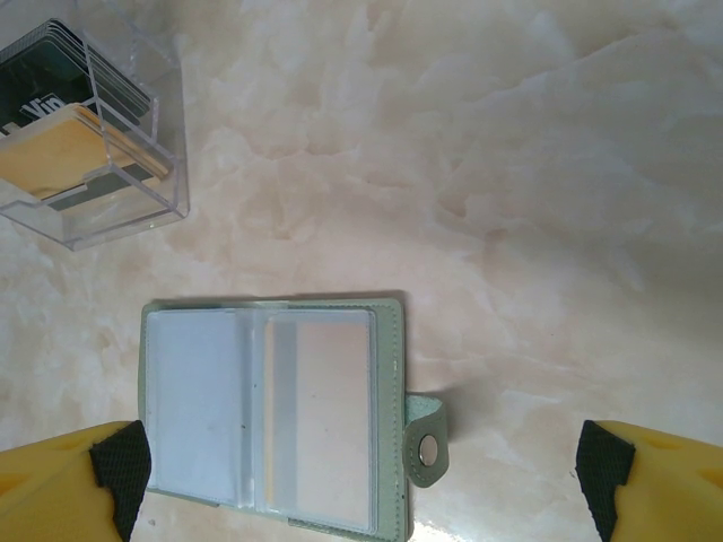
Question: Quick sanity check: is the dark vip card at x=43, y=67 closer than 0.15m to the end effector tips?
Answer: no

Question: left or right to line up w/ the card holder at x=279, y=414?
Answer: The answer is left.

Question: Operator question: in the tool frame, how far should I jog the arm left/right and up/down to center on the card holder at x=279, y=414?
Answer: It's 39mm left and 78mm down in the gripper's frame.

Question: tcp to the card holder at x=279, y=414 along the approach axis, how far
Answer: Around 91mm forward.

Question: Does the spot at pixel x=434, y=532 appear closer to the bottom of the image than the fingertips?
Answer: Yes.

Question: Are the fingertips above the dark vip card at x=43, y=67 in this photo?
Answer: No.

